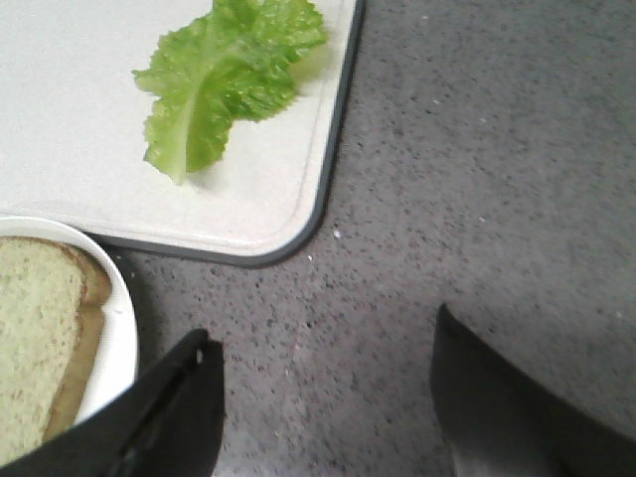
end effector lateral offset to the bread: left: 147 millimetres
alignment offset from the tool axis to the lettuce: left: 69 millimetres, up: 53 millimetres
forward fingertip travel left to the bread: 143 millimetres
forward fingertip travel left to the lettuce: 237 millimetres
